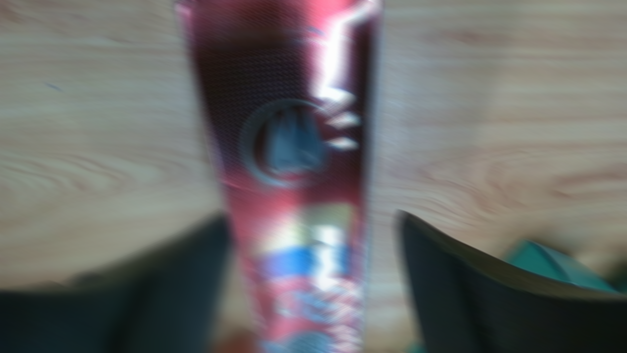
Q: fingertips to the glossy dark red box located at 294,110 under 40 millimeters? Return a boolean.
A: False
